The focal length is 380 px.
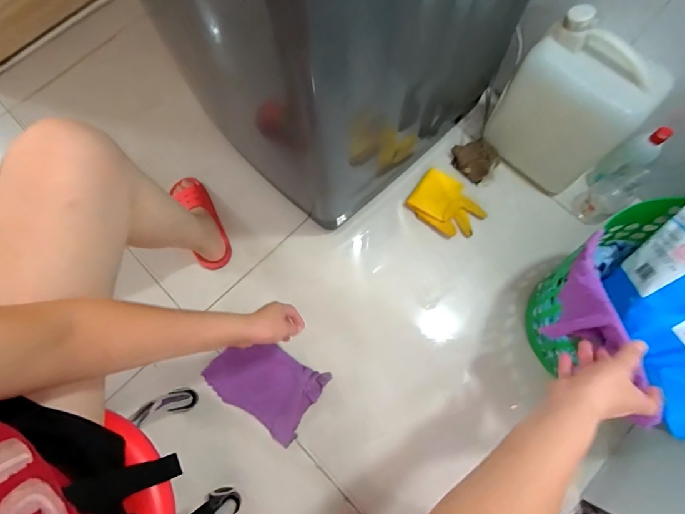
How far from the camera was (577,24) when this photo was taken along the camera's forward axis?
667 millimetres

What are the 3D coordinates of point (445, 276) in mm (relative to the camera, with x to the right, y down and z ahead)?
(245, 45, 915)

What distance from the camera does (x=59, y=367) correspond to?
35.8 centimetres

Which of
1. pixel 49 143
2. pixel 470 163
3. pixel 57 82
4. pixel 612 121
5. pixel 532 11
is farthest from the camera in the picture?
pixel 57 82

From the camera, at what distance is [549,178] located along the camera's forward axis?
878 millimetres

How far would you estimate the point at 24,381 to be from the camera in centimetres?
33.4

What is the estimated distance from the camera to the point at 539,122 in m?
0.799

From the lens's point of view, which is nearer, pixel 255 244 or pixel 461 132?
pixel 255 244

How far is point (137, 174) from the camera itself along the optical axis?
51.0cm

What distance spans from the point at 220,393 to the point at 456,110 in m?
0.817

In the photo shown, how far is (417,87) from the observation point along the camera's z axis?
0.664 metres

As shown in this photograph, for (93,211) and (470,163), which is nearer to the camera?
(93,211)

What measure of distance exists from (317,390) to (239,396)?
16.6cm

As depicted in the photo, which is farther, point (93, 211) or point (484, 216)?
point (484, 216)

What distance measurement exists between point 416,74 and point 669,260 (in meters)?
0.498

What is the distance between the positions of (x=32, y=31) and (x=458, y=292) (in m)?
1.355

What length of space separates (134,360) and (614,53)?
0.900 metres

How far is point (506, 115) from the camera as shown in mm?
856

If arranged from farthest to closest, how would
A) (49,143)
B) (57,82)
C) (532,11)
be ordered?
(57,82)
(532,11)
(49,143)

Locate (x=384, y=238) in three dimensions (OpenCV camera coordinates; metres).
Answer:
(0.102, -0.044, 0.926)

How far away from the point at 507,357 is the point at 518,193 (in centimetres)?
39.3

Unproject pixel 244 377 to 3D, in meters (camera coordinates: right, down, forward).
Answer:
(-0.208, 0.256, 0.814)

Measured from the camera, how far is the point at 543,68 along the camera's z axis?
0.716 meters
